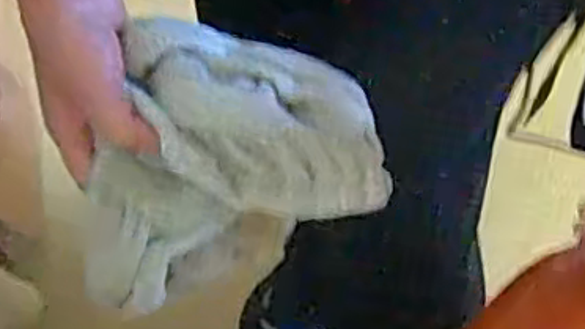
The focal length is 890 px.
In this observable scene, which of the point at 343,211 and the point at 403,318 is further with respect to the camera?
the point at 403,318

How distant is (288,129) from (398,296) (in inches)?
22.12

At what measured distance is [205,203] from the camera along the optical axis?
50.1 cm

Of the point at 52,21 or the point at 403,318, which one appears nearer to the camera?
the point at 52,21

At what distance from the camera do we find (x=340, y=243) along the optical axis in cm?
106.8

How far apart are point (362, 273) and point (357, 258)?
18 millimetres

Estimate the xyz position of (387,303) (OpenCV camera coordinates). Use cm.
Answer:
(11.1, 16.1, 103.3)

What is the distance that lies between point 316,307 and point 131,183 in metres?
0.585

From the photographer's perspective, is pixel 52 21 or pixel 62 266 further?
pixel 62 266

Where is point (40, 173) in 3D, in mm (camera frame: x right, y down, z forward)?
(-296, 11, 1071)

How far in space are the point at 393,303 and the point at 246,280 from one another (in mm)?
185

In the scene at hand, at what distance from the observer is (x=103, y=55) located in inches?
19.06

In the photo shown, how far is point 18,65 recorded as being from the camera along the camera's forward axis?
1098mm

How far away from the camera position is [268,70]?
20.25 inches

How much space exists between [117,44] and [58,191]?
62.7 centimetres

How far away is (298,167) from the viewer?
50.9cm

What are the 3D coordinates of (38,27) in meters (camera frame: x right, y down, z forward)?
(-0.134, -0.072, 0.485)

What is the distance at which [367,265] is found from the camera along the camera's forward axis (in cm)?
105.4

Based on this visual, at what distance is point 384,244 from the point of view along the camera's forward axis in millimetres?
1054

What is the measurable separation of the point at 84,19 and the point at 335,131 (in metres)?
0.154

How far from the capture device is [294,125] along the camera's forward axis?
51.3 cm
